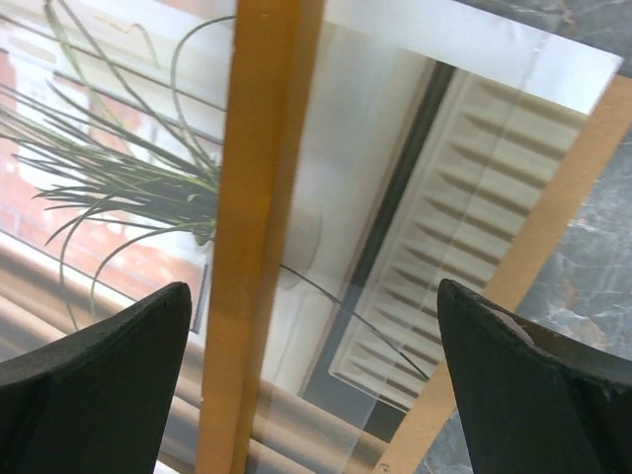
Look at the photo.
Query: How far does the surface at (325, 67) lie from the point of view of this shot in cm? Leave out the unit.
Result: 13.9
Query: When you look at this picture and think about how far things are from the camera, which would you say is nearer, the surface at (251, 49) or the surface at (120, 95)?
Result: surface at (251, 49)
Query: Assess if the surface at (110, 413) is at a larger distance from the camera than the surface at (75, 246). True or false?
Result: false
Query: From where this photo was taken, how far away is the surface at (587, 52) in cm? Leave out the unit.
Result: 11.6
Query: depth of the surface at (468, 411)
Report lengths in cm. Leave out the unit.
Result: 11.9
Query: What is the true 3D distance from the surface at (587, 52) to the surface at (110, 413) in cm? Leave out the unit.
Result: 15.0
